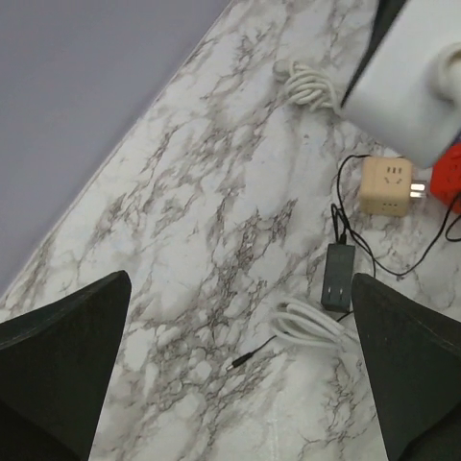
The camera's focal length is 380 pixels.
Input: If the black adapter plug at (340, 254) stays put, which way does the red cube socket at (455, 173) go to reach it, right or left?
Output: left
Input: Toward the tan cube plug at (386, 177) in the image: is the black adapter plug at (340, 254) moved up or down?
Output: up
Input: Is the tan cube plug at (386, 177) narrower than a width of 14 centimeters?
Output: yes
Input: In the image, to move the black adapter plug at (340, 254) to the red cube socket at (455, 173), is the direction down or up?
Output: up
